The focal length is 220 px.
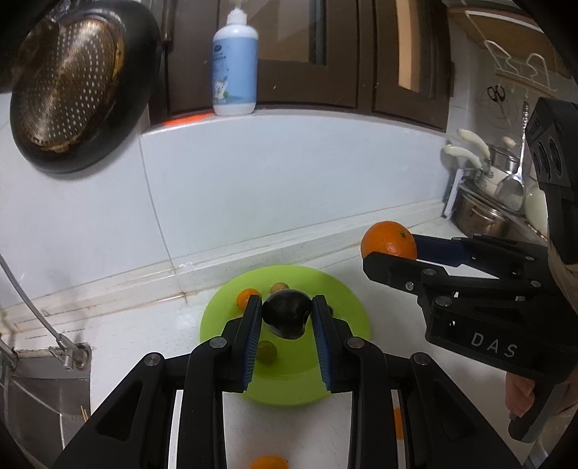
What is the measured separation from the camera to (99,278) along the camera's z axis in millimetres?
256

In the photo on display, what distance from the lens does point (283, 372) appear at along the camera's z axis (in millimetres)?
228

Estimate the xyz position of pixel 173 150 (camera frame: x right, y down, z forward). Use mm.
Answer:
(-135, -113, 223)

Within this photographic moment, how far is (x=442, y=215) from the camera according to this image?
56.5cm

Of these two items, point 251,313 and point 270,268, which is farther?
point 270,268

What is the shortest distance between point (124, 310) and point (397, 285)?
386mm

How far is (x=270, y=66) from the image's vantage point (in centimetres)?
26.4

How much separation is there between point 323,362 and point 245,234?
277 mm

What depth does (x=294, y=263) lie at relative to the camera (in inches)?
15.42

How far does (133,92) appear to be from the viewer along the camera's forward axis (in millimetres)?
144

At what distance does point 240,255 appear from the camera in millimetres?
343

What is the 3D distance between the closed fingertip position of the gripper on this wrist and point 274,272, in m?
0.217

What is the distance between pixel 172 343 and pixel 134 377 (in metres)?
0.243

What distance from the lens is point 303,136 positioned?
0.937ft

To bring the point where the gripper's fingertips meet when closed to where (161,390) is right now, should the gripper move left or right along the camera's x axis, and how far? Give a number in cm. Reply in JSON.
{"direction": "left", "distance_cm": 4.2}

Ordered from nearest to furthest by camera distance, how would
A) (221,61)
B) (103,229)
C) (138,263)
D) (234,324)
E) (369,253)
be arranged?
(234,324)
(369,253)
(221,61)
(103,229)
(138,263)

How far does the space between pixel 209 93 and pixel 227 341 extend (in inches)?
12.59

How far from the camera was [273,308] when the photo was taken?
112 mm

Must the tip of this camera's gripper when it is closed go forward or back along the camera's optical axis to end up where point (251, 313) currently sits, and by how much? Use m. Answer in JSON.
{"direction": "back", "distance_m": 0.029}

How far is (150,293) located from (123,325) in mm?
73

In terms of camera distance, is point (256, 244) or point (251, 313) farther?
point (256, 244)

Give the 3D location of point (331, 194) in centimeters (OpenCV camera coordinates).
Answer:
(7.7, -8.5, 36.5)

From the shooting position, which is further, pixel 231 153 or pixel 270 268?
pixel 270 268

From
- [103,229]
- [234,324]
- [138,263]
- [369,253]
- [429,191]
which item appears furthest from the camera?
[429,191]

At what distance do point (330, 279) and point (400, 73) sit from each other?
19.28 inches

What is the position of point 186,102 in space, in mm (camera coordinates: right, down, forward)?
(-143, -203, 245)

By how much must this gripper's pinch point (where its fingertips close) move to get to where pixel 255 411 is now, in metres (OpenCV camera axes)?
(-0.033, 0.146, 0.060)
